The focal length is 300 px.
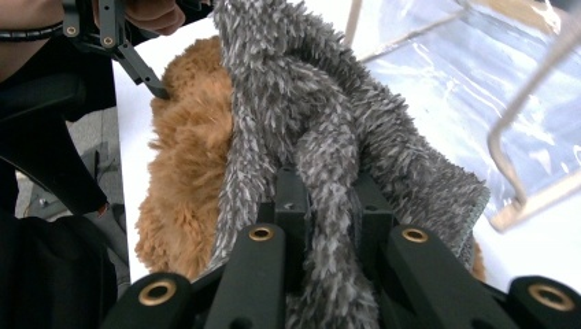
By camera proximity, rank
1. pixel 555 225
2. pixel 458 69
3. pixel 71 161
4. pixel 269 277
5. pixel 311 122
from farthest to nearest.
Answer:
pixel 71 161 > pixel 458 69 > pixel 555 225 > pixel 311 122 > pixel 269 277

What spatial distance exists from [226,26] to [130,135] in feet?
1.073

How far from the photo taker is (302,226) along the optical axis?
0.250 ft

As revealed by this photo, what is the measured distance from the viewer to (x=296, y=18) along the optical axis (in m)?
0.114

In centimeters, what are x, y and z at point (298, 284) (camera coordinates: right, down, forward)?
(0.2, 3.2, 7.9)

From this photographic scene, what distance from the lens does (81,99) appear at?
1.386ft

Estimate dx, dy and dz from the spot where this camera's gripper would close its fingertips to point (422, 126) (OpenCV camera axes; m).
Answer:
(0.122, -0.044, 0.181)

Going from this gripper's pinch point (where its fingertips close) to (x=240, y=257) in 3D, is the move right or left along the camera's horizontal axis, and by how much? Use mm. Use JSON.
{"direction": "left", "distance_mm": 19}

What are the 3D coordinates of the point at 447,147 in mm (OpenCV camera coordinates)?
(144, -16, 272)

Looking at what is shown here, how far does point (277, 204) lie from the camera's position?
7.9cm

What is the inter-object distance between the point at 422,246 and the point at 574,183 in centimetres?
24.6

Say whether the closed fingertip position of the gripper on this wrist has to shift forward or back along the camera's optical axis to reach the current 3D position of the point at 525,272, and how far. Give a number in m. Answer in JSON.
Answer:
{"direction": "forward", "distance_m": 0.088}

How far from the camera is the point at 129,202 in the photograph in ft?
1.025

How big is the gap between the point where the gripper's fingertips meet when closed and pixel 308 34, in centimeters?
5.7

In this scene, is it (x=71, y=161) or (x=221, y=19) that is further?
(x=71, y=161)

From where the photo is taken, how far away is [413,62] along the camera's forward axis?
35.3cm

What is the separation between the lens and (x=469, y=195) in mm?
105

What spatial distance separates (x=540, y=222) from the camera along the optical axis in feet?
0.712

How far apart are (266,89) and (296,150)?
23mm

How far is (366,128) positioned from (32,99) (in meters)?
0.486

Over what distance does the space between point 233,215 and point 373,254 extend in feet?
0.144

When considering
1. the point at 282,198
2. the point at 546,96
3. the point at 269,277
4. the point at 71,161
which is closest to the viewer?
the point at 269,277

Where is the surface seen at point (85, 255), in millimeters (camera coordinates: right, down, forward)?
(-252, 113, 364)

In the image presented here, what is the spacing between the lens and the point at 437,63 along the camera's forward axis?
0.343 m

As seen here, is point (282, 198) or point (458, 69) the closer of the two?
point (282, 198)

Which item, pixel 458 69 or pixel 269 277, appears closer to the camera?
pixel 269 277

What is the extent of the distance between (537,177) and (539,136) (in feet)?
0.148
